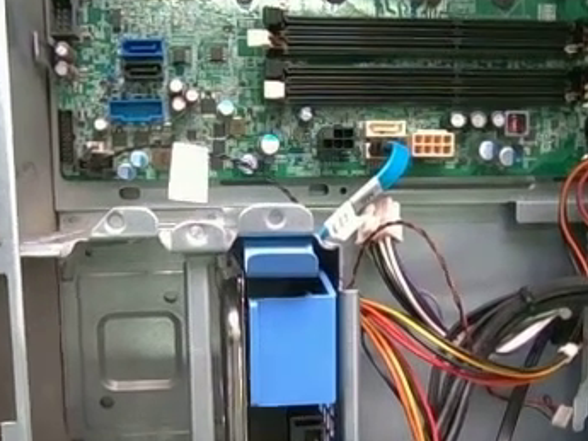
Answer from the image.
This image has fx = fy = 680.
**Question:** How far into the scene is the green circuit board at (329, 7), counting from the camera, in cm?
**Answer:** 30.0 centimeters

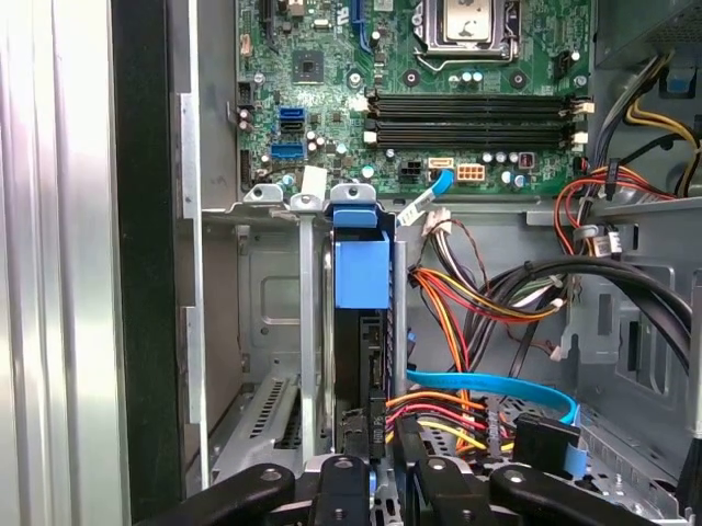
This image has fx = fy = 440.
**Question:** How far into the scene is the disk at (361, 330), counting from the camera, in cm?
**Answer:** 17.5 centimeters

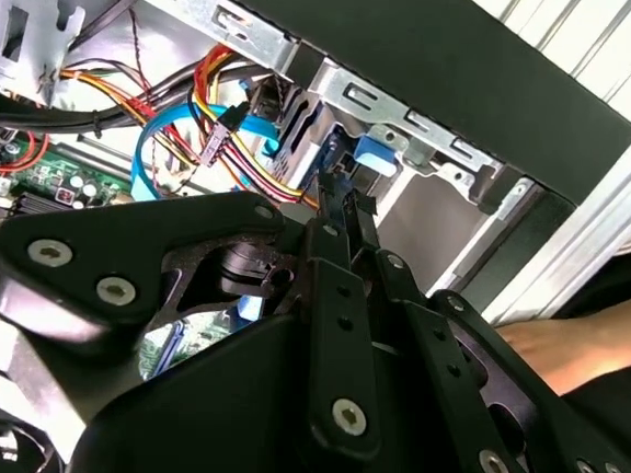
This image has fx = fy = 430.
**Question:** How far into the scene is the blue carrier at (363, 154), counting from the camera, in cm?
**Answer:** 16.6 centimeters

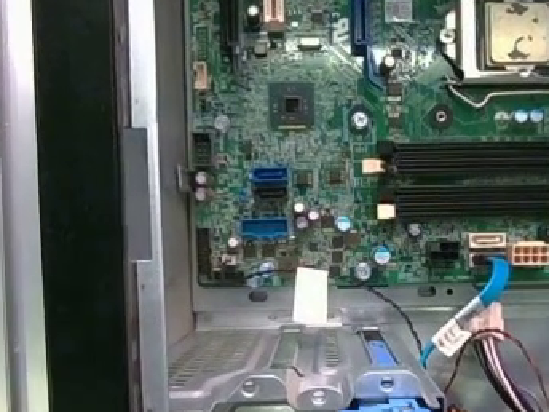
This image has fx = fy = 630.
**Question:** How far into the scene is the bare grey sheet-metal drive cage at (289, 395), counting from the camera, in cm?
**Answer:** 16.5 centimeters

